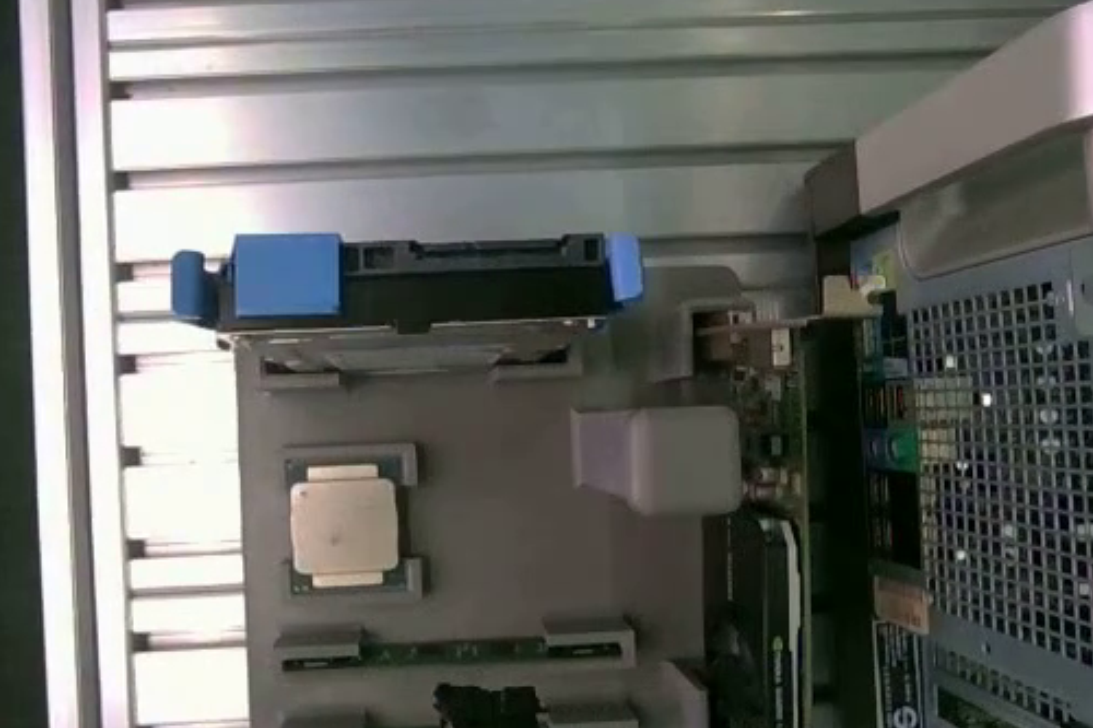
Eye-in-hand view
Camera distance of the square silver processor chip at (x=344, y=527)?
35.1 cm

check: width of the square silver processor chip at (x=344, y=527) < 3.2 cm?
no

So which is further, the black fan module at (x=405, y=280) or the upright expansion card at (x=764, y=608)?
the upright expansion card

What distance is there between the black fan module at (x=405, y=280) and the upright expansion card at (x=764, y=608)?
17.5 cm

